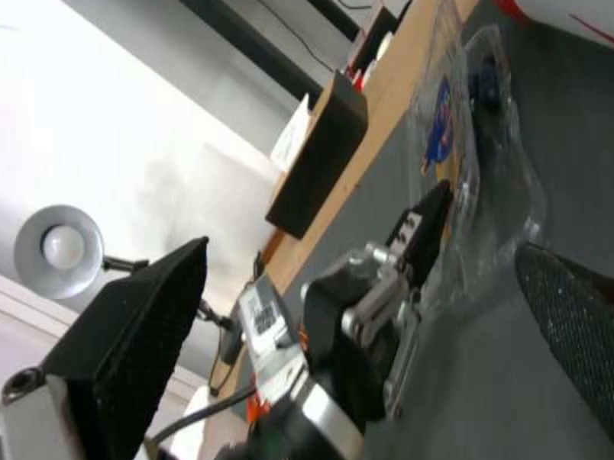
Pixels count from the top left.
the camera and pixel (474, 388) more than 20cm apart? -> Yes
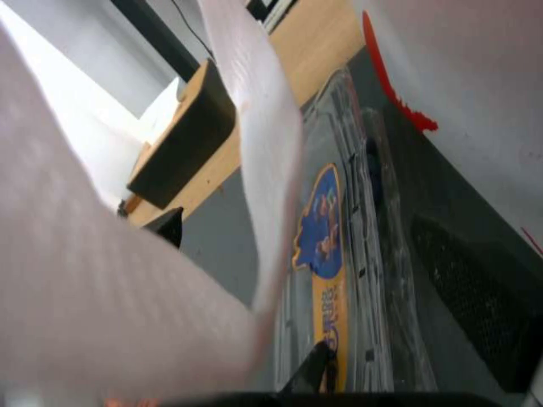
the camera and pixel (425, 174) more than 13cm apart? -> Yes
